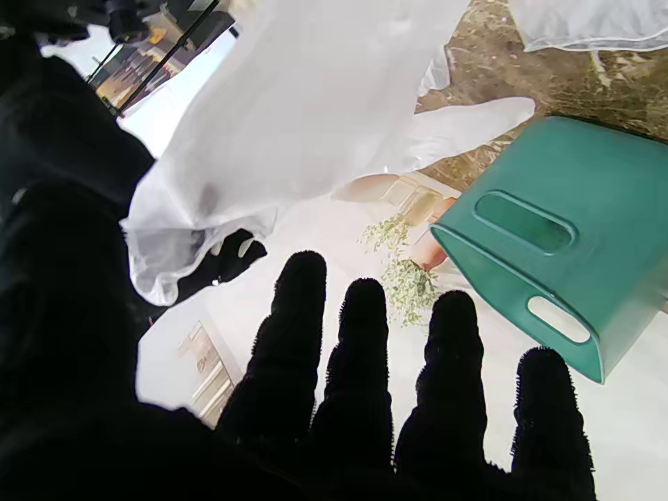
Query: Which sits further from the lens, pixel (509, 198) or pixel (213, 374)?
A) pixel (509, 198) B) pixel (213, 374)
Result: B)
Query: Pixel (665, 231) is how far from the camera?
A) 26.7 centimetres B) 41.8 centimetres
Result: A)
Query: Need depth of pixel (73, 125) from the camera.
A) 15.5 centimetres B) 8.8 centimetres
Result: A)
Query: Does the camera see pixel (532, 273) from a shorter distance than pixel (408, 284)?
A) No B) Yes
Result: B)
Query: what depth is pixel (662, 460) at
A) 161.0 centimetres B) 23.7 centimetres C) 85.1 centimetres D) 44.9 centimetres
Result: D)
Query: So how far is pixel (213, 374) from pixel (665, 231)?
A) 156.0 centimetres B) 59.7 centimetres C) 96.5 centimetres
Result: C)
